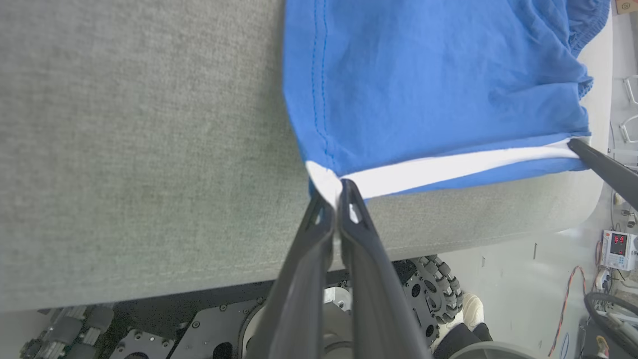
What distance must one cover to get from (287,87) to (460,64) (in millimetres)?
133

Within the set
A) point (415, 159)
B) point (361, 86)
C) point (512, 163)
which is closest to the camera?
point (361, 86)

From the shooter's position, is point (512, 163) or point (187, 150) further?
point (512, 163)

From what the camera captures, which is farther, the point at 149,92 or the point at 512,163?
the point at 512,163

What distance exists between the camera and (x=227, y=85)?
114mm

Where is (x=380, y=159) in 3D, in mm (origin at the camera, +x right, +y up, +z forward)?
(36, 12, 159)

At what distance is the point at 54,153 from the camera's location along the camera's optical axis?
0.303 feet

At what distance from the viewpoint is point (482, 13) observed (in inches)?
7.25

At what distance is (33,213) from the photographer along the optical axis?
0.095m

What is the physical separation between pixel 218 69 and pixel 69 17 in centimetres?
4.9

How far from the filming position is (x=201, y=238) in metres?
0.127

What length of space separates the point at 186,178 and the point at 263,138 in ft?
0.124

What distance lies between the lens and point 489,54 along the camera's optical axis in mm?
196

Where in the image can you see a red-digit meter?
(618, 247)

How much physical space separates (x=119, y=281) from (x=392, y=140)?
15.0 centimetres

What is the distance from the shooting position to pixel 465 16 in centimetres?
17.7

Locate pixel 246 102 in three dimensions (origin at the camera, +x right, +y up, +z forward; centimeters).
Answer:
(-3.2, 3.4, 12.0)

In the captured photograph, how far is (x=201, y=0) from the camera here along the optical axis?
10.2 cm
